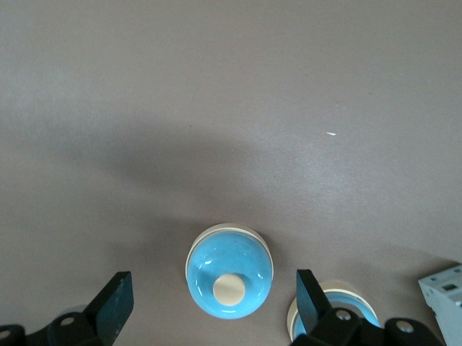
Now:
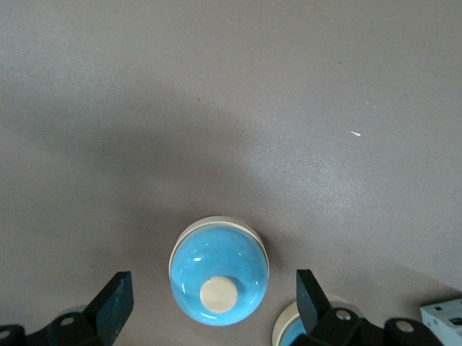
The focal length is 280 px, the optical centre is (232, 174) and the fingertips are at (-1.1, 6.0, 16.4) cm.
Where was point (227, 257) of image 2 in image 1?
[233, 257]
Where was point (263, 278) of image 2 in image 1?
[267, 273]
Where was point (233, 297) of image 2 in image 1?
[241, 291]
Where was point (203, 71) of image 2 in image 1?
[190, 102]
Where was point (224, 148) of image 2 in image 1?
[218, 164]
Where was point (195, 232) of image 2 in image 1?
[204, 239]
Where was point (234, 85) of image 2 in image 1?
[219, 109]
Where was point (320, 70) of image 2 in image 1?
[290, 84]
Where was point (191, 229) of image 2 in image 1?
[201, 237]
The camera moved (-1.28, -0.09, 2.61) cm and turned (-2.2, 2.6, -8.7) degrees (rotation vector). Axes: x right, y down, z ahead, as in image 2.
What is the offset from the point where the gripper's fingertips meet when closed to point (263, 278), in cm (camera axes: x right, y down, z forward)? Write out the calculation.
Same point in image 1: (267, 273)
Lens distortion: small
With the camera's turn undone = (267, 273) rotated by (2.2, -2.6, 8.7) degrees = (240, 264)
Shift in x = 240 − 263 = -23 px
Pixels from centre = 240 − 232 = 8 px
Depth = (focal length × move right − pixels from centre × move ahead) ÷ shift = (280 × (-1.28) − 8 × 2.61) ÷ (-23) = (-358.4 − 20.88) ÷ (-23) = -379.28 ÷ (-23) = 16.5 cm
Right of the camera = (x − centre x) × depth ÷ focal length = (263 − 232) × 16.5 ÷ 280 = 1.8 cm
Down from the camera = (y − centre y) × depth ÷ focal length = (278 − 174) × 16.5 ÷ 280 = 6.1 cm
Offset = (right, down, depth) − fingertips = (1.8, 6.1, 16.5) − (-1.1, 6.0, 16.4) = (2.9, 0.1, 0.1) cm
Between the fingers? maybe
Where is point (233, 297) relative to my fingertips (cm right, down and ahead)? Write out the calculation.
Same point in image 1: (241, 291)
Lens distortion: small
With the camera's turn undone = (241, 291) rotated by (2.2, -2.6, 8.7) degrees = (212, 278)
Shift in x = 212 − 233 = -21 px
Pixels from centre = 212 − 232 = -20 px
Depth = (focal length × move right − pixels from centre × move ahead) ÷ shift = (280 × (-1.28) − (-20) × 2.61) ÷ (-21) = (-358.4 − (-52.2)) ÷ (-21) = -306.2 ÷ (-21) = 14.6 cm
Right of the camera = (x − centre x) × depth ÷ focal length = (233 − 232) × 14.6 ÷ 280 = 0.1 cm
Down from the camera = (y − centre y) × depth ÷ focal length = (297 − 174) × 14.6 ÷ 280 = 6.4 cm
Offset = (right, down, depth) − fingertips = (0.1, 6.4, 14.6) − (-1.1, 6.0, 16.4) = (1.2, 0.4, -1.8) cm
Between the fingers? yes
